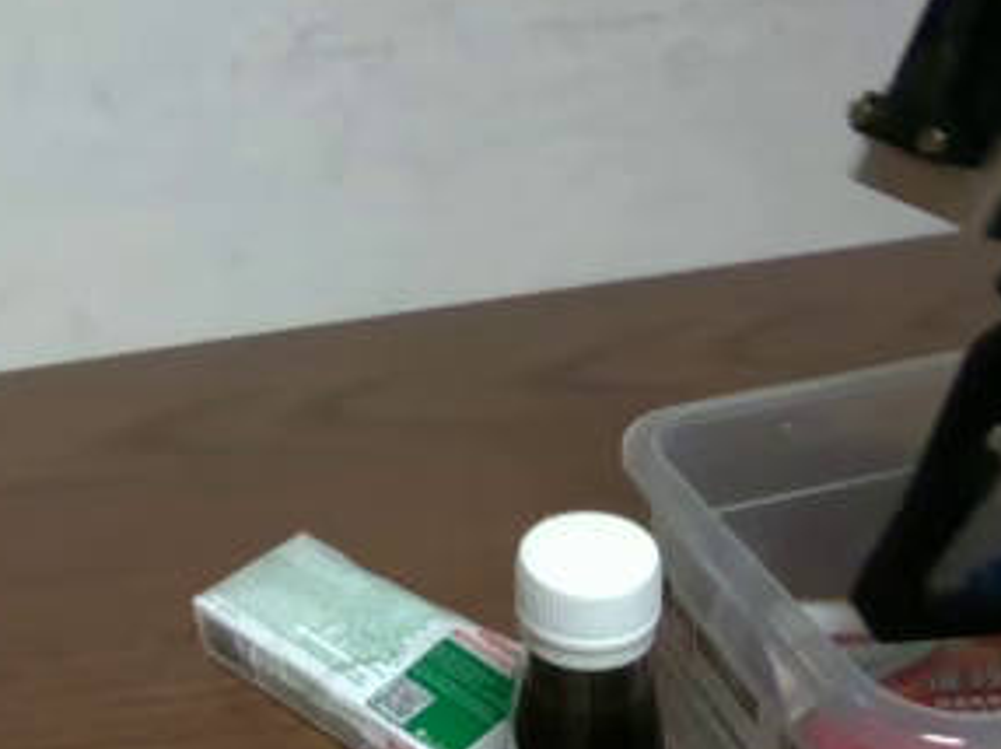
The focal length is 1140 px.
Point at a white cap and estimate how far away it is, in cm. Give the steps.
Location: (589, 561)
Opposite edges: (588, 512), (588, 666)
Size in pixels = 666 - 512 = 154 px
Physical size ~ 3.2 cm
Distance = focal length * physical size / size in pixels = 1140 * 3.2 / 154 = 23.7 cm
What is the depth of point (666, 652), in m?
0.305
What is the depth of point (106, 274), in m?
0.596
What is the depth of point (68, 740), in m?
0.361
